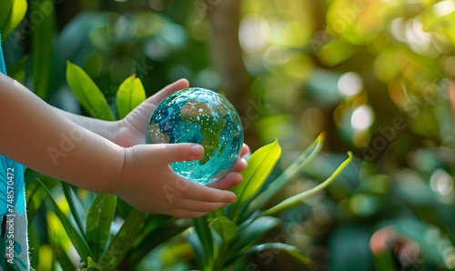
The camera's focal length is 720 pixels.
Do you know how wide the blue green glass ball at (200, 130) is? Tell me briefly. -> Something like 3.5in.
Estimate the distance from the camera to the green plant leaf at (307, 193). Answer in a sentence. -> I'd say 27.2in.
